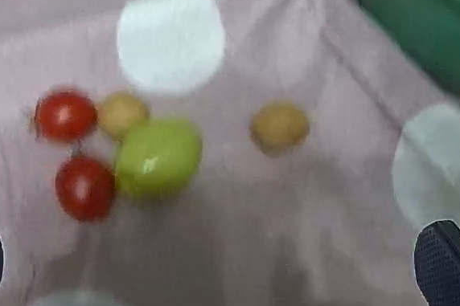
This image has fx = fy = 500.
Which way the small tan fruit at (122, 112) moves to reach the lone brown fruit at (279, 127), left or right in the image: right.
In the camera's frame, moving the lone brown fruit at (279, 127) to where the larger green fruit at (158, 158) is takes 5.8 centimetres left, 1.1 centimetres down and 2.7 centimetres back.
The vertical direction in the picture that takes the small tan fruit at (122, 112) to the larger green fruit at (158, 158) is down.
